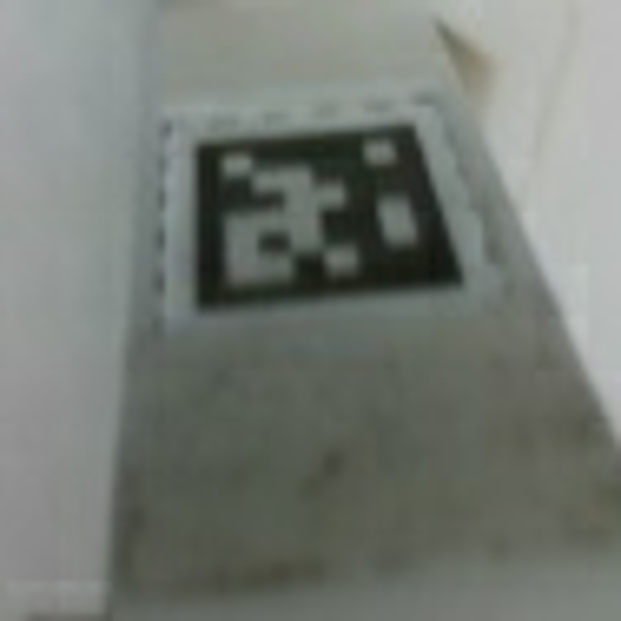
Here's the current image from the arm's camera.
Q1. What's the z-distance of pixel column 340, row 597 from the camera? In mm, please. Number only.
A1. 62

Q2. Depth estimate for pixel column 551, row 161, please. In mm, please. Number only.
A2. 120

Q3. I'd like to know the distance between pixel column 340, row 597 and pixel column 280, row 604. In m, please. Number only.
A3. 0.003

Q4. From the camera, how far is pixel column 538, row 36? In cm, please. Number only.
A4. 11.6

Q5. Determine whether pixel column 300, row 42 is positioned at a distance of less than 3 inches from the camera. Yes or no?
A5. No

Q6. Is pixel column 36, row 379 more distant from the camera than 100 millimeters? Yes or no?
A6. Yes

